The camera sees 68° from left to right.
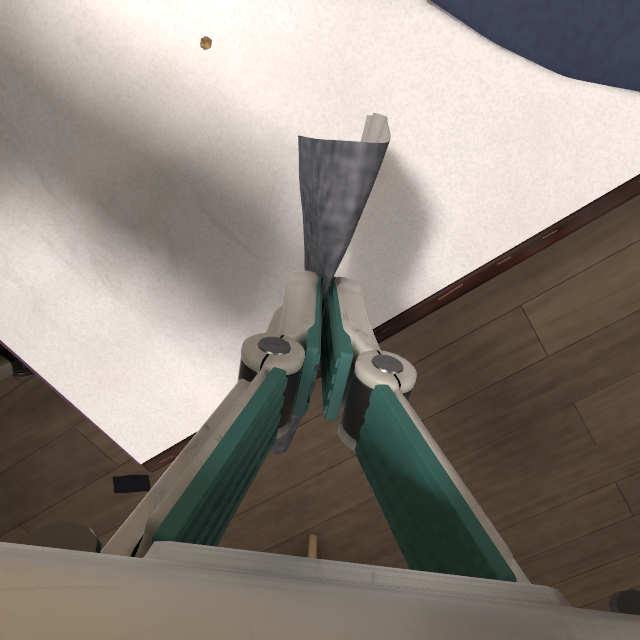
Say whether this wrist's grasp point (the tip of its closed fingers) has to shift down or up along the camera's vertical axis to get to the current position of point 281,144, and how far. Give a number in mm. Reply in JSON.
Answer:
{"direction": "up", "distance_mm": 104}

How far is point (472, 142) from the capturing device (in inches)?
10.91

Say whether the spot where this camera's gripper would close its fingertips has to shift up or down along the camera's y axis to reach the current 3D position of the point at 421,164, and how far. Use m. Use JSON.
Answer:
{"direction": "up", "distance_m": 0.094}

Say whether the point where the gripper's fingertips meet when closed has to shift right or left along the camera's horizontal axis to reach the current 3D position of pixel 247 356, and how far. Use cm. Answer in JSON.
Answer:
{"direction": "left", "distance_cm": 1.9}

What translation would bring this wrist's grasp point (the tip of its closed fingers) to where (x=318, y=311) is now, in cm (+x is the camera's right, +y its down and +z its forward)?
(-0.1, -0.3, -2.2)

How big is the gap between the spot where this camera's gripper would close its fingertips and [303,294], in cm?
1.7

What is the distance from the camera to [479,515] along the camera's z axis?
8.7 cm

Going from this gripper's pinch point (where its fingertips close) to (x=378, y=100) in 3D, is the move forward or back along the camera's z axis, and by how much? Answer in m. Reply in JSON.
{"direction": "forward", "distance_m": 0.094}

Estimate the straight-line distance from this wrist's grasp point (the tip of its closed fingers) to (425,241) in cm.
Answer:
15.7

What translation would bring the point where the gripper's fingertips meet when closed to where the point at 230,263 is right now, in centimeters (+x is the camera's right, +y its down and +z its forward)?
(-5.9, -3.7, 13.7)

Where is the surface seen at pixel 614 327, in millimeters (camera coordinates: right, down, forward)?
(749, 19, 1194)

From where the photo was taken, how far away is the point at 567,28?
24.7cm

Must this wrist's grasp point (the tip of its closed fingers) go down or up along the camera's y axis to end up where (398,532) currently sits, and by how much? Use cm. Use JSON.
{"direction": "down", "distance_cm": 4.7}

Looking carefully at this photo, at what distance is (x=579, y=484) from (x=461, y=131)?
1.496 meters

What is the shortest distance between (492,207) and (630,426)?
1.354m

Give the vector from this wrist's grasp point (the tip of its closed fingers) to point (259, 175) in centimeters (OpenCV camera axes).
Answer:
(-3.7, -8.8, 11.2)

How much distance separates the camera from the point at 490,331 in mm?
1197

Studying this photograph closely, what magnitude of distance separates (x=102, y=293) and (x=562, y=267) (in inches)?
42.81

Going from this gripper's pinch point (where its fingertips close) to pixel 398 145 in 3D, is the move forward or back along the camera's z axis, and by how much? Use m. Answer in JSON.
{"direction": "forward", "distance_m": 0.105}

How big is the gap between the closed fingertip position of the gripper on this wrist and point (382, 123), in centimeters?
8.2
